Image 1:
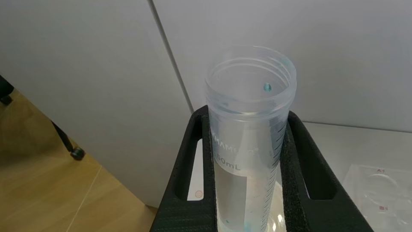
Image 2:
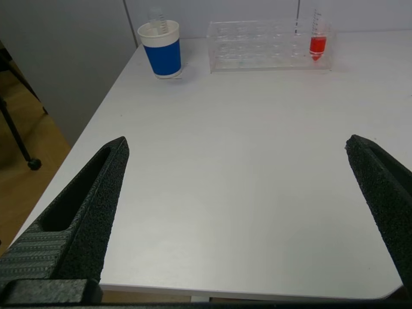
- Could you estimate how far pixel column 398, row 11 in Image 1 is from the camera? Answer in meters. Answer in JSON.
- {"answer_m": 0.226}
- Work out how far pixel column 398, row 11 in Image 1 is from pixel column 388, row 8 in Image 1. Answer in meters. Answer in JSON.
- {"answer_m": 0.009}
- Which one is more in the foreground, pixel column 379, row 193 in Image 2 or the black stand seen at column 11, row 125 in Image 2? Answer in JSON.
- {"answer": "pixel column 379, row 193 in Image 2"}
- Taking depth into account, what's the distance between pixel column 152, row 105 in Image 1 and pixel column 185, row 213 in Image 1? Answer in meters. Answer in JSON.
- {"answer_m": 0.414}
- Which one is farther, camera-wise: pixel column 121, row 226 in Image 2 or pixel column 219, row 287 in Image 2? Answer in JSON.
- {"answer": "pixel column 121, row 226 in Image 2"}
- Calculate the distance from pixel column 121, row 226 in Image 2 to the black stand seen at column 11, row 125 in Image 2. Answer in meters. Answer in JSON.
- {"answer_m": 1.729}
